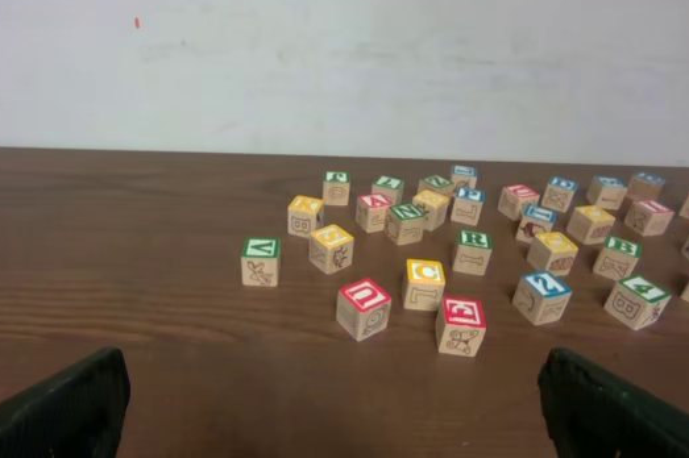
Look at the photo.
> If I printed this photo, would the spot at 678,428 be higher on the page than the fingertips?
No.
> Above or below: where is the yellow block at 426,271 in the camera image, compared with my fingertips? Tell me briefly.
In the camera image, the yellow block at 426,271 is above the fingertips.
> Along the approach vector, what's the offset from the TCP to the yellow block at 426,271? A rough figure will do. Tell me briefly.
That'd be 228mm.
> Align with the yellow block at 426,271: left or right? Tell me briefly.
That's right.
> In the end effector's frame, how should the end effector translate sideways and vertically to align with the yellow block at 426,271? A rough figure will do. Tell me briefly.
The gripper should go 78mm to the right and 120mm down.
